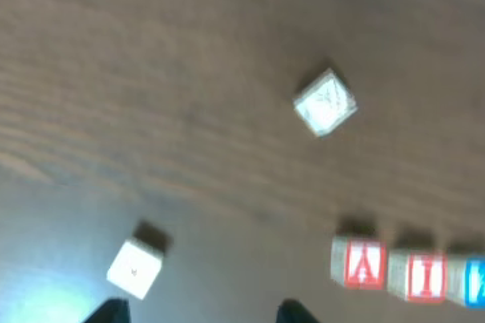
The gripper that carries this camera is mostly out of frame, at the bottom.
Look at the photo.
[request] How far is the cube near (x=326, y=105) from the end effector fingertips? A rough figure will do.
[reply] 0.26 metres
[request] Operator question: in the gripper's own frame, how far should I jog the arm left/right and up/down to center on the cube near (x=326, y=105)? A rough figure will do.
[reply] right 0.10 metres, then down 0.03 metres
